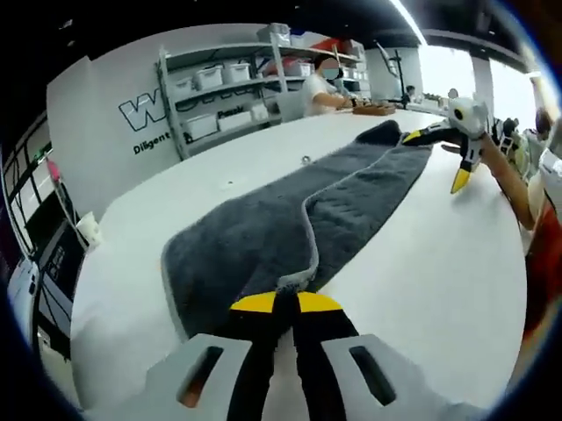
<question>how far is the point at (356, 88) from the point at (410, 112) in real life</question>
<answer>3.34 m</answer>
<question>Looking at this photo, would you say the point at (356, 88) is nearer to the camera than the point at (148, 175)?</question>
<answer>no</answer>
<question>For the log: distance between the point at (220, 75) and the point at (369, 290)?</question>
<answer>2.32 m</answer>
<question>For the log: distance between the point at (357, 109) and the point at (227, 78)?</question>
<answer>1.59 m</answer>
